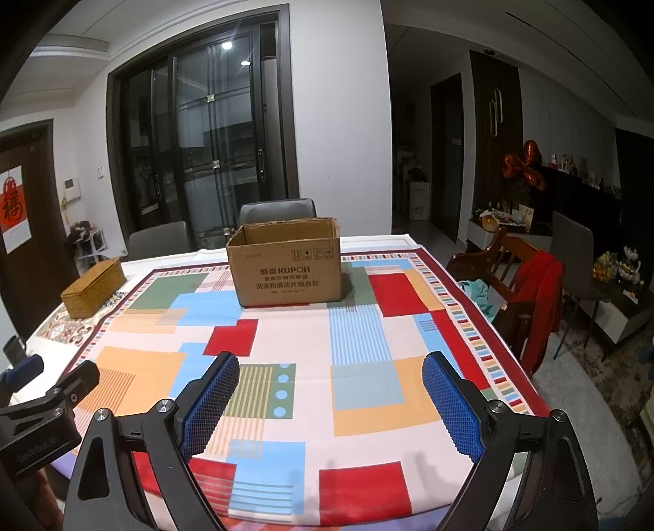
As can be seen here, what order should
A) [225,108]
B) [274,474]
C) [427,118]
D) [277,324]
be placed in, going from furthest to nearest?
[427,118]
[225,108]
[277,324]
[274,474]

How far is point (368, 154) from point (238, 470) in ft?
5.213

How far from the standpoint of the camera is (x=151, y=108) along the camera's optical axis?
1214 millimetres

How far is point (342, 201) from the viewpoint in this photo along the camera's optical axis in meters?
1.547

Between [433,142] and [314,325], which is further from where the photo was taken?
[433,142]

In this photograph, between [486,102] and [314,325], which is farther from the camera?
[486,102]

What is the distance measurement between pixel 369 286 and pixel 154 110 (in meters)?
2.068

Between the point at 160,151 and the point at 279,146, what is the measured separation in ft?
3.231

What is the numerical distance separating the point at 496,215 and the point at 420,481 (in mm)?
2516

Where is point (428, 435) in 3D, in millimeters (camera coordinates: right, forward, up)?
(126, 264, -200)

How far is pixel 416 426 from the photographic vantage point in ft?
0.917

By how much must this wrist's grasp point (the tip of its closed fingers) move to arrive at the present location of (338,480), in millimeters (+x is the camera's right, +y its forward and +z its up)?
(8, 94, -192)

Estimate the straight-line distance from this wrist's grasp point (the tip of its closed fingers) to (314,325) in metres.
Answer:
0.358

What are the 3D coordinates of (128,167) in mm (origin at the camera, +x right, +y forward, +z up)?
(-1723, 1464, 967)

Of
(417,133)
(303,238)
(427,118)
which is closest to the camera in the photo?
(303,238)

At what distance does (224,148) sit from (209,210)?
478 mm

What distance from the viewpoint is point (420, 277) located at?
2.060 feet

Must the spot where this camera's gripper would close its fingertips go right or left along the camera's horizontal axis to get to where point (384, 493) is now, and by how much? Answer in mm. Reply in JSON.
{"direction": "right", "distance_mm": 58}

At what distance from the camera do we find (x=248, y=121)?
4.478 ft

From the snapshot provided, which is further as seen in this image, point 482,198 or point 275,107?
point 482,198

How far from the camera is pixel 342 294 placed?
579 mm

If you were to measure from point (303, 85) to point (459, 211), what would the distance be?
2236 mm

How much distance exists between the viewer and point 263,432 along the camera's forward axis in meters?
0.284

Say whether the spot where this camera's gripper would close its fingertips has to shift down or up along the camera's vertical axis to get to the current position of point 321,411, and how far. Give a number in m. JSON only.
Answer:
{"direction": "down", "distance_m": 0.144}

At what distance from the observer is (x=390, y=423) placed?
289mm

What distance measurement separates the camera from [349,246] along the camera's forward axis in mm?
846

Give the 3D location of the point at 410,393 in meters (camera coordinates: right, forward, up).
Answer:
(0.117, 0.329, -0.165)
